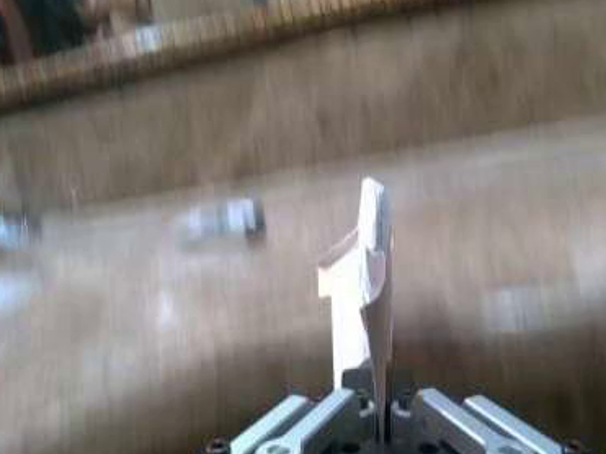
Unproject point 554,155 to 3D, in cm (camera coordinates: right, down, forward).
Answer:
(26.8, -5.7, 54.2)

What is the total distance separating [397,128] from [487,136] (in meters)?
0.115

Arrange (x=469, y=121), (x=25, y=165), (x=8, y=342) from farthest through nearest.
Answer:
(x=25, y=165)
(x=469, y=121)
(x=8, y=342)

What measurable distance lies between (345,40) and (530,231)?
36.0 cm

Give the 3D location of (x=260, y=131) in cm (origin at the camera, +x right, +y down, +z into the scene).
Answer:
(-5.7, -9.9, 73.9)

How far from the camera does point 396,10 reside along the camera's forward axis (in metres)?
0.652

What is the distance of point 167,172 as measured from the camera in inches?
31.21

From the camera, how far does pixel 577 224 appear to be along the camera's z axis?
0.383m

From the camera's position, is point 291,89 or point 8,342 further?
point 291,89

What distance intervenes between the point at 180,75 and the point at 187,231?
219 millimetres

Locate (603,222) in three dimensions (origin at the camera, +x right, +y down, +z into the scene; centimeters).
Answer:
(22.4, -0.2, 37.7)

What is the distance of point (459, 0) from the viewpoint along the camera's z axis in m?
0.630

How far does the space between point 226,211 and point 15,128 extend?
1.363 feet

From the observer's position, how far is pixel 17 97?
32.73 inches

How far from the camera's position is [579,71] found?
608 mm

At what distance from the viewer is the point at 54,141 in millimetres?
835

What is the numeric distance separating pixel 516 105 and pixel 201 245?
1.306 ft

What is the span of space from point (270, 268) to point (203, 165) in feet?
1.167

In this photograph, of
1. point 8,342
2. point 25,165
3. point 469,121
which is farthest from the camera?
point 25,165

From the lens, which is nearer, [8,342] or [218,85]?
[8,342]

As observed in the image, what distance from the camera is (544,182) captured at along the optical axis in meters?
0.476

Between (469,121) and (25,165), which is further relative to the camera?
(25,165)

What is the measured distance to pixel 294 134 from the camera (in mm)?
726
